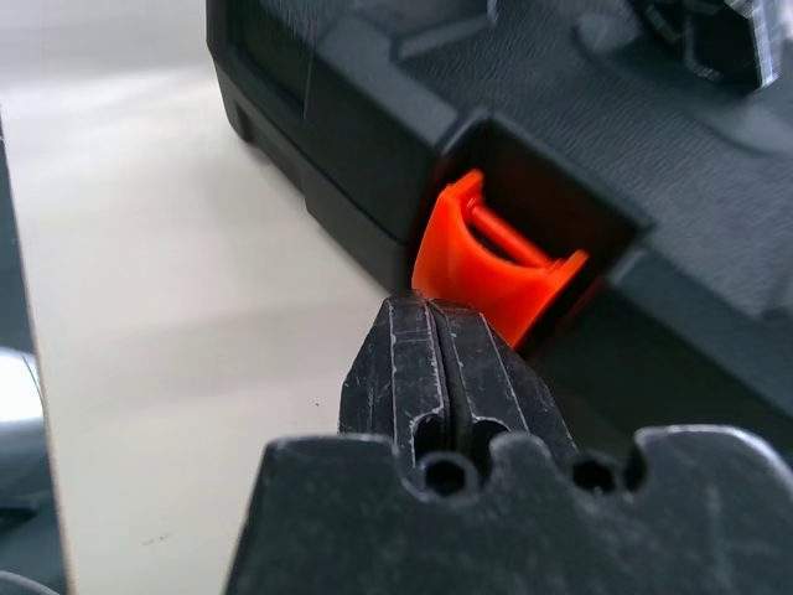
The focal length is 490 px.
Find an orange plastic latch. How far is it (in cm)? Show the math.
Pixel: (490, 254)
Edges: (430, 218), (547, 307)
Span in the image = sqrt((547 - 430)^2 + (307 - 218)^2) = 147 px
Actual span: about 2.7 cm
Distance = focal length * actual span / span in the image = 490 * 2.7 / 147 = 9.0 cm
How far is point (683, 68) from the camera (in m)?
0.115
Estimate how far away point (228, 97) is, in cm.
14.2
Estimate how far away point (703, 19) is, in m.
0.110
